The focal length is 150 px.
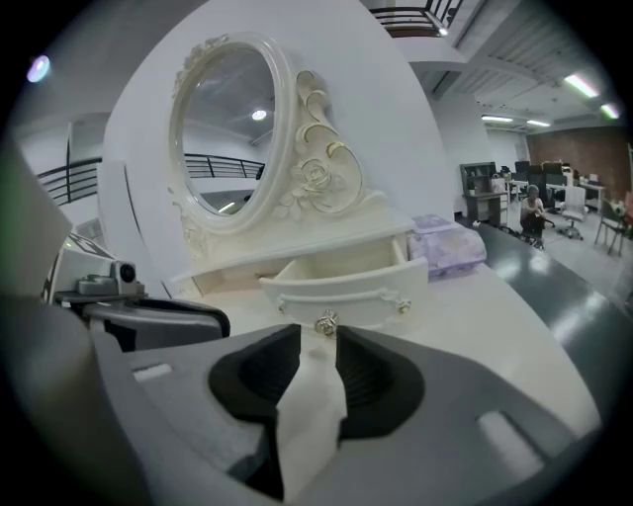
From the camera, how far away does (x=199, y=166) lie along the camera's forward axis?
3.724 m

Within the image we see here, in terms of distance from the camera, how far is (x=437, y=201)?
0.261 metres

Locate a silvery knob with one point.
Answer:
(325, 322)

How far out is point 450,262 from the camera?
0.153m

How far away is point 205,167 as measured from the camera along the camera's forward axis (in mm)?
3923

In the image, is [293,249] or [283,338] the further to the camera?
[293,249]

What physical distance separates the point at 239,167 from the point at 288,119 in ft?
22.058

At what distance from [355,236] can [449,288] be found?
0.145 meters

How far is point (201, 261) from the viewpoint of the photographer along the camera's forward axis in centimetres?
49.8

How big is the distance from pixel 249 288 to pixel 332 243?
289 mm

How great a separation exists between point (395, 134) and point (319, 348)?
38.5cm

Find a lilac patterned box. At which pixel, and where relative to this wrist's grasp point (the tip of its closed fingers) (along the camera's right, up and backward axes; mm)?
(447, 245), offset (177, 63, -52)

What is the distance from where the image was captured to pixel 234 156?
4.511 meters

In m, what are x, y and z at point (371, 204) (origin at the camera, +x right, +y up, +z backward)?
(0.105, 0.096, -0.273)

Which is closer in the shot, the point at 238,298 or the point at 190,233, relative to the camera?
the point at 238,298

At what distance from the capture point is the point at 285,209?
33.1 cm

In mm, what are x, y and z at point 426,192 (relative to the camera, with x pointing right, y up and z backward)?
(229, 129, -259)

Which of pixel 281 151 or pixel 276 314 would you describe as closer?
pixel 276 314

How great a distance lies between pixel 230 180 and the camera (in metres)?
5.022
